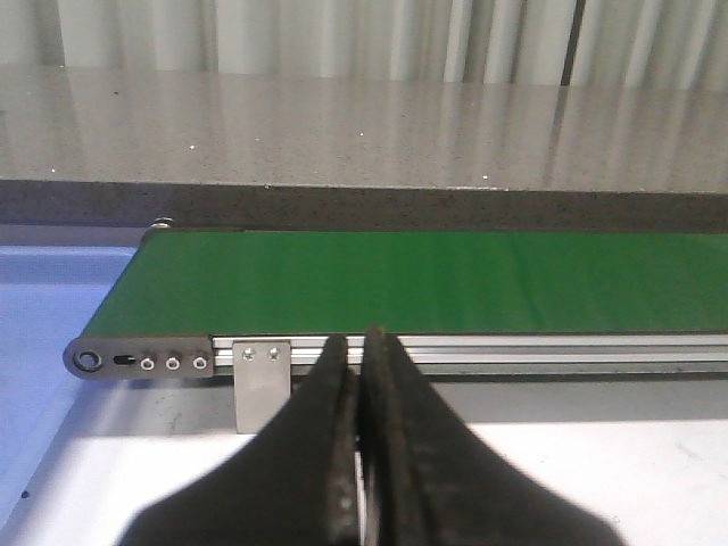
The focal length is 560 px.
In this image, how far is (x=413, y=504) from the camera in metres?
0.066

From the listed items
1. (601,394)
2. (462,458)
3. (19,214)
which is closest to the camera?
(462,458)

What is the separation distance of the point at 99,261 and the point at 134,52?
69.0cm

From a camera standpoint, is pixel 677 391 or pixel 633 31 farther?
pixel 633 31

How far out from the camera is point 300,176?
1.686 ft

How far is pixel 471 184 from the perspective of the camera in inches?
20.20

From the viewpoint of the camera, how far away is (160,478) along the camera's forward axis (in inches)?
12.60

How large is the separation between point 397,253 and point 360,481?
32.8 centimetres

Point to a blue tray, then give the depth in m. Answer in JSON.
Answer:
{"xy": [46, 308], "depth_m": 0.471}

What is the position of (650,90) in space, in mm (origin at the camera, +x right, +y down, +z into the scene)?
(553, -305, 1092)

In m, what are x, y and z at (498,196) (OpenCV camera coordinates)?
(0.123, -0.047, 0.512)

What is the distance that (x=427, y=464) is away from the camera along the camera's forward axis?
0.229ft

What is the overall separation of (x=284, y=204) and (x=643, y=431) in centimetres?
32.9

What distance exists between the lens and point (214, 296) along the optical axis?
1.205 ft

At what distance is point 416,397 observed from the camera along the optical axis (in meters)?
0.090

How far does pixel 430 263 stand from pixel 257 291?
13.0cm

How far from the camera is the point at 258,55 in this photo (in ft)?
3.491

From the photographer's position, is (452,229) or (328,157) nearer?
(452,229)
